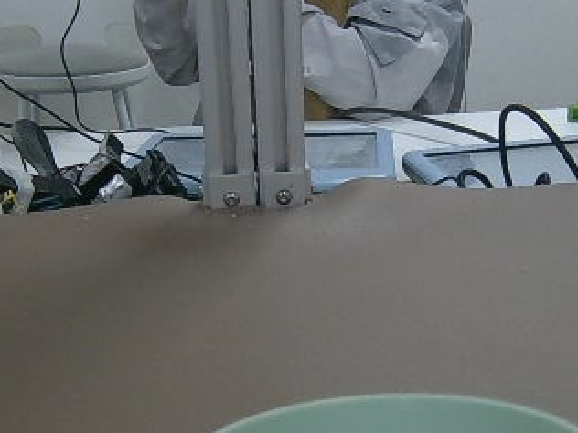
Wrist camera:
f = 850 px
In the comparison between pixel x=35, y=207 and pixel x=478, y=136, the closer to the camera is pixel x=35, y=207.
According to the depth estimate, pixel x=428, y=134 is 44 inches from the camera.
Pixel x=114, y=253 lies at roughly 19 inches from the camera.
